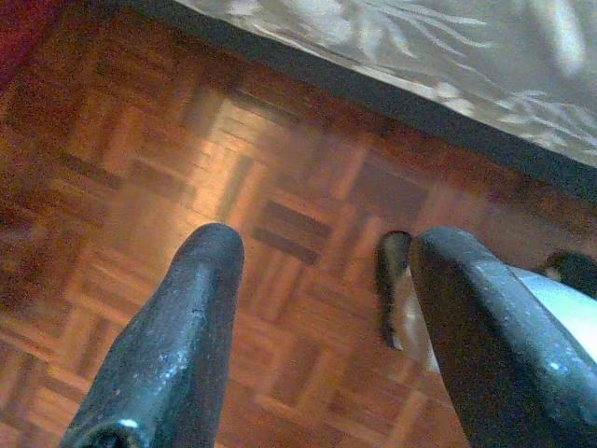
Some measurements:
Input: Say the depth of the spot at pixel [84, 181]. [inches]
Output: Approximately 26.5 inches.
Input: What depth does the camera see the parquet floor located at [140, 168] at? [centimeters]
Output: Approximately 66.3 centimeters.
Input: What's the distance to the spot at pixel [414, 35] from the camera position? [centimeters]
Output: Approximately 33.1 centimeters.
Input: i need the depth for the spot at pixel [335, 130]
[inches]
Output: Approximately 25.7 inches.
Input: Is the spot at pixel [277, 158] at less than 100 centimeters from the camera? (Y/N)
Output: Y.
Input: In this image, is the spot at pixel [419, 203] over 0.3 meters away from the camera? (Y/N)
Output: Y.
